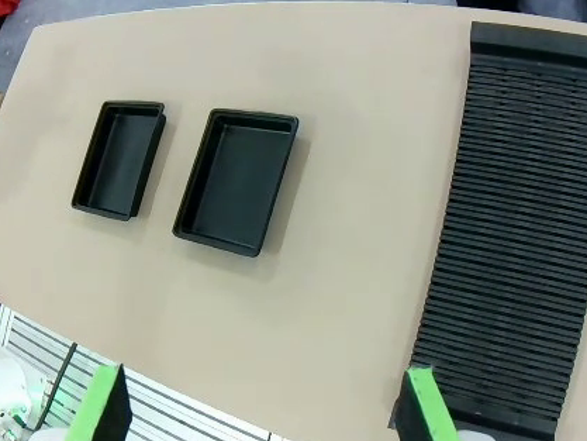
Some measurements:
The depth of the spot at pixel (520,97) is 54.4 cm.
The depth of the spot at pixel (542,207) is 51.1 cm.
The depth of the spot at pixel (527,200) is 51.9 cm.
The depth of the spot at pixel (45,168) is 86.1 cm.
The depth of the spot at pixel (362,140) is 63.7 cm.
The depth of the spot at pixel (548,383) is 46.4 cm.
